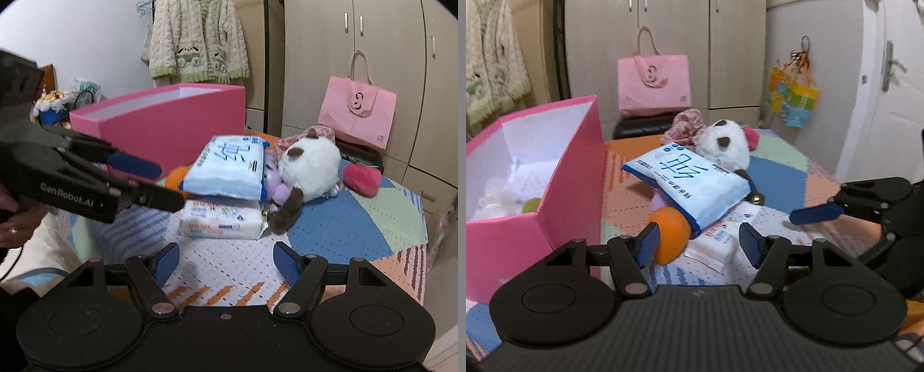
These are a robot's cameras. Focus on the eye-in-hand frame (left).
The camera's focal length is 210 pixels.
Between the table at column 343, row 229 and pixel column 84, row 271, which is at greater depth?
The table at column 343, row 229.
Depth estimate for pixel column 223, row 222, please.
19.8 cm.
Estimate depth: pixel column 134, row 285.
6.8 cm.
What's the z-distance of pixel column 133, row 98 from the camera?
39.9 cm.
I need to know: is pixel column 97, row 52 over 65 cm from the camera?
Yes.
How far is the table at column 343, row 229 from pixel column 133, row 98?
45.8 cm.
